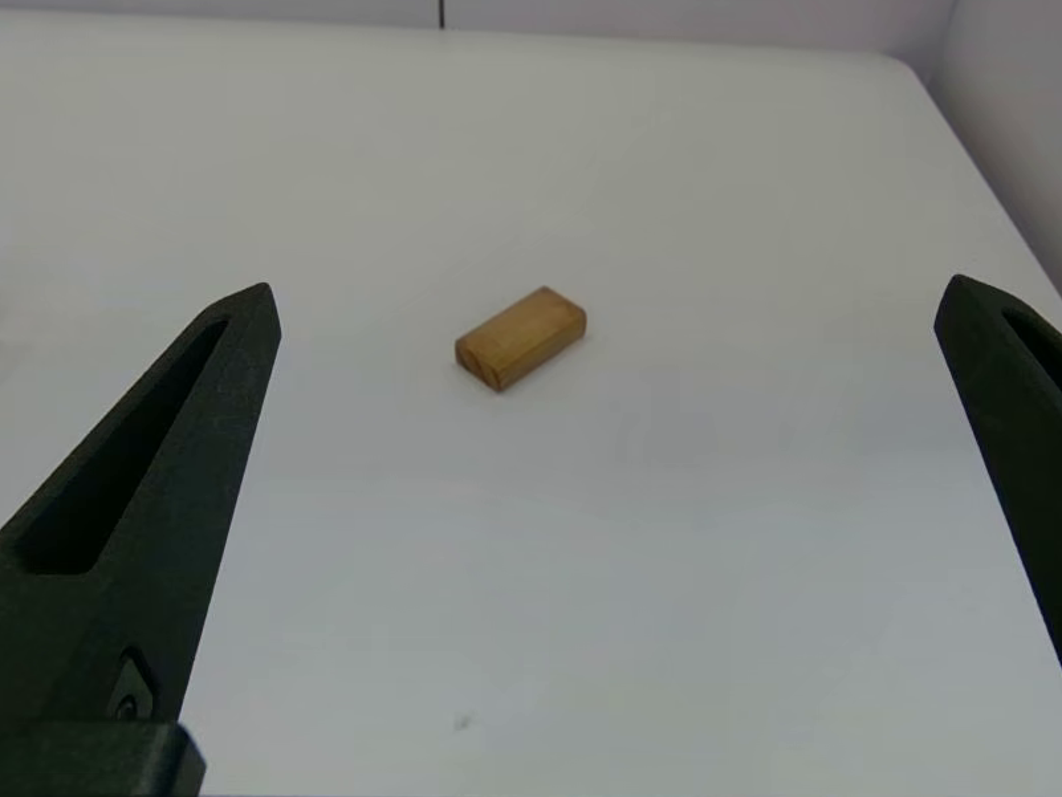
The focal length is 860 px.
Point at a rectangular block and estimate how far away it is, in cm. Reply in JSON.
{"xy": [503, 349], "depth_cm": 37.9}
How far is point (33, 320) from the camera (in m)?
0.407
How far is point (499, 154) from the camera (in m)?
0.537
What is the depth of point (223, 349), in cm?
10.5
